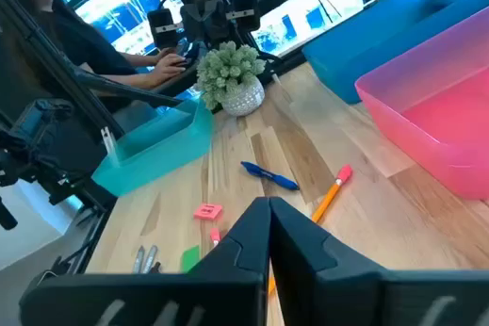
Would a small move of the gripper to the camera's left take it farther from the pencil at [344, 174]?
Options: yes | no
yes
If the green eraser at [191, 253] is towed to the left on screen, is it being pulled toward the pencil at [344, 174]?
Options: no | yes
no
